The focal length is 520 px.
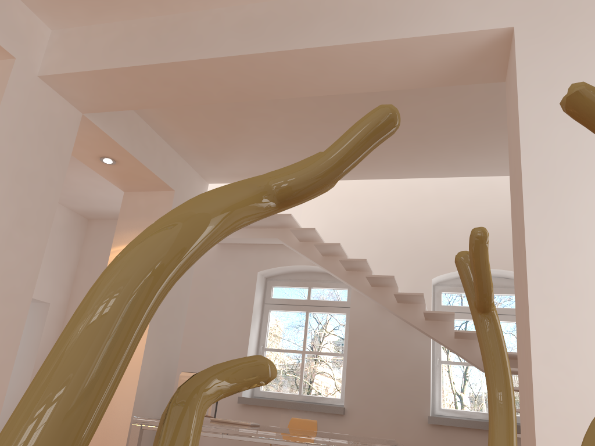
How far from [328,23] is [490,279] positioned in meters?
3.12

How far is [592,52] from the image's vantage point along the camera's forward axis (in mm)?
2594

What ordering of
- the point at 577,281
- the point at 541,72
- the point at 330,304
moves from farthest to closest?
the point at 330,304 → the point at 541,72 → the point at 577,281

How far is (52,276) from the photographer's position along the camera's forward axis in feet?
24.2

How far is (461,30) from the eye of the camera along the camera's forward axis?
285 cm

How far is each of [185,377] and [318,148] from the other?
2561mm

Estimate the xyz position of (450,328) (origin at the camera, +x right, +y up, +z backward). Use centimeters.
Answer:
(161, -112, -544)

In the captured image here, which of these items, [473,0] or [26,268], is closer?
[473,0]

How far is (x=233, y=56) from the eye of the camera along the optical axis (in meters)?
3.24

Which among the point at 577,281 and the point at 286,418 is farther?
the point at 286,418

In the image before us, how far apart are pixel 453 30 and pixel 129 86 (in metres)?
2.22

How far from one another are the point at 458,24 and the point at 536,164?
0.95 meters

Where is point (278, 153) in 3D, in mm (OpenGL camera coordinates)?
(-195, 716, -5315)

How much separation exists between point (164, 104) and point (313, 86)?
1.18 meters

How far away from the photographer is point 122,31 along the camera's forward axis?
3591 mm

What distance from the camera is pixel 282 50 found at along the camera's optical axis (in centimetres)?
314

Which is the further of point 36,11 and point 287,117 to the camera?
point 287,117

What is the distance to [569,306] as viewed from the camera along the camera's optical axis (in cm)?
222

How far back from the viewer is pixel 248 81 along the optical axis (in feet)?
11.4

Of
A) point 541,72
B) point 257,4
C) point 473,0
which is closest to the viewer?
point 541,72

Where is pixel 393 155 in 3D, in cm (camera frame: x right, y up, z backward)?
(95, 67, -511)

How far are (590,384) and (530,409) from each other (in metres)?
0.27

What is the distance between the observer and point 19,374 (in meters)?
7.06
